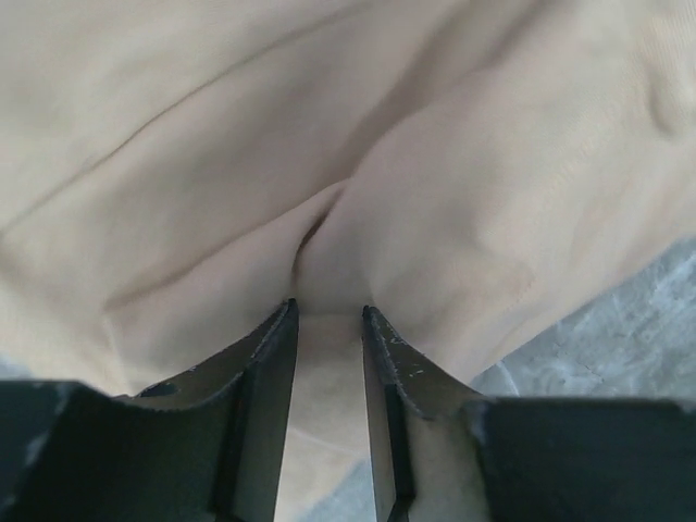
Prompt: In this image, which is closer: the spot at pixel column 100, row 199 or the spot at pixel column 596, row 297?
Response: the spot at pixel column 100, row 199

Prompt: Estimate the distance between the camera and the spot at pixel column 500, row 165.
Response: 0.141 metres

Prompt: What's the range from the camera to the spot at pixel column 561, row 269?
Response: 0.161 metres

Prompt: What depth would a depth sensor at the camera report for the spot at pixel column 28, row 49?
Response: 0.114 metres

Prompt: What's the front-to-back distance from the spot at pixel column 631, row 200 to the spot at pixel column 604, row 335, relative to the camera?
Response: 0.035 metres

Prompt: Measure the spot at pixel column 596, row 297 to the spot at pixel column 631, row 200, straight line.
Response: 0.046 metres

